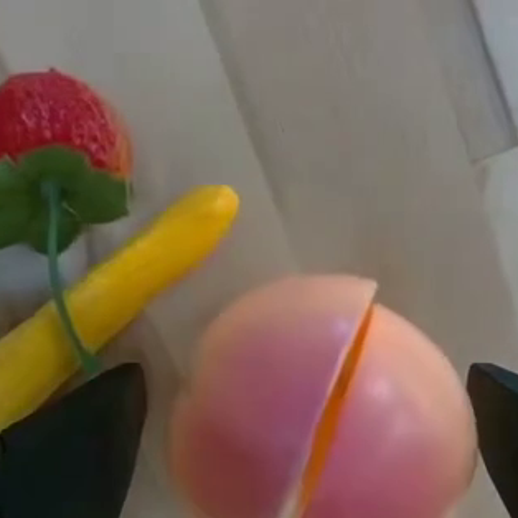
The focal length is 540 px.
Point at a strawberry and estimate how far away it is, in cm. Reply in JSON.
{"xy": [50, 155], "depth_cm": 8.4}
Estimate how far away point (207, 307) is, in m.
0.11
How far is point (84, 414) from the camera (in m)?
0.08
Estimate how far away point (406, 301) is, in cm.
11.9
